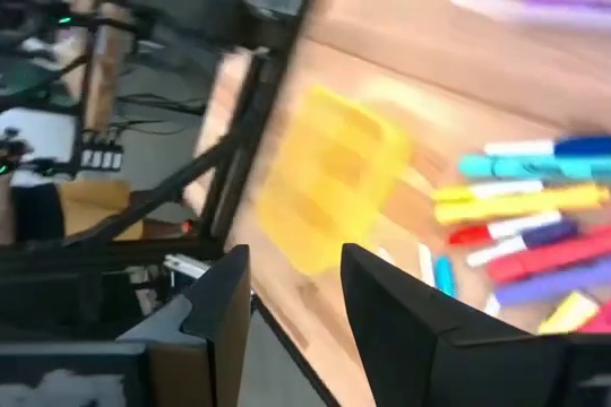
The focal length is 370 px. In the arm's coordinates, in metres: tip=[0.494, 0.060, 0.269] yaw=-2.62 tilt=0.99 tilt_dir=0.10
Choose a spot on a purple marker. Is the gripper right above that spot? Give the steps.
Purple marker: pixel (554, 232)
Spot straight below the gripper: (585, 225)
Gap right in the picture ≈ -0.015 m
Gap up in the picture ≈ -0.006 m
Picture right, in the arm's axes = (cos(yaw), sin(yaw)) = (cos(-2.62), sin(-2.62)) = (-0.867, -0.498)
Picture up, in the arm's axes = (-sin(yaw), cos(yaw)) = (0.498, -0.867)
Move = gap right * picture right + gap up * picture up = -0.015 * (-0.867, -0.498) + (-0.006) * (0.498, -0.867) = (0.010, 0.013) m
Target = tip + move = (0.494, 0.060) + (0.010, 0.013) = (0.504, 0.073) m
Distance to move = sqrt(0.010^2 + 0.013^2) = 0.016 m
Lined up (within 0.02 m)? 0.016 < 0.02, so yes
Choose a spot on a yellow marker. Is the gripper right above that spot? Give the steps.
Yellow marker: pixel (582, 197)
Spot straight below the gripper: (585, 225)
Gap right in the picture ≈ 0.001 m
Gap up in the picture ≈ 0.020 m
Picture right, in the arm's axes = (cos(yaw), sin(yaw)) = (cos(-2.62), sin(-2.62)) = (-0.867, -0.498)
Picture up, in the arm's axes = (-sin(yaw), cos(yaw)) = (0.498, -0.867)
Move = gap right * picture right + gap up * picture up = 0.001 * (-0.867, -0.498) + 0.020 * (0.498, -0.867) = (0.009, -0.018) m
Target = tip + move = (0.494, 0.060) + (0.009, -0.018) = (0.503, 0.042) m
Distance to move = sqrt(0.009^2 + (-0.018)^2) = 0.02012 m
Lined up (within 0.02 m)? 0.02012 >= 0.02, so no
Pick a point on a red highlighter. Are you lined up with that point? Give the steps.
Red highlighter: pixel (604, 241)
Spot straight below the gripper: (585, 225)
Gap right in the picture ≈ 0.014 m
Gap up in the picture ≈ -0.010 m
Picture right, in the arm's axes = (cos(yaw), sin(yaw)) = (cos(-2.62), sin(-2.62)) = (-0.867, -0.498)
Picture up, in the arm's axes = (-sin(yaw), cos(yaw)) = (0.498, -0.867)
Move = gap right * picture right + gap up * picture up = 0.014 * (-0.867, -0.498) + (-0.010) * (0.498, -0.867) = (-0.017, 0.002) m
Target = tip + move = (0.494, 0.060) + (-0.017, 0.002) = (0.477, 0.062) m
Distance to move = sqrt((-0.017)^2 + 0.002^2) = 0.017 m
Lined up (within 0.02 m)? 0.017 < 0.02, so yes
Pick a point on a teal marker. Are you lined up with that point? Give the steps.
Teal marker: pixel (444, 265)
Spot straight below the gripper: (585, 225)
Gap right in the picture ≈ -0.102 m
Gap up in the picture ≈ -0.044 m
Picture right, in the arm's axes = (cos(yaw), sin(yaw)) = (cos(-2.62), sin(-2.62)) = (-0.867, -0.498)
Picture up, in the arm's axes = (-sin(yaw), cos(yaw)) = (0.498, -0.867)
Move = gap right * picture right + gap up * picture up = -0.102 * (-0.867, -0.498) + (-0.044) * (0.498, -0.867) = (0.067, 0.089) m
Target = tip + move = (0.494, 0.060) + (0.067, 0.089) = (0.561, 0.149) m
Distance to move = sqrt(0.067^2 + 0.089^2) = 0.111 m
Lined up (within 0.02 m)? 0.111 >= 0.02, so no
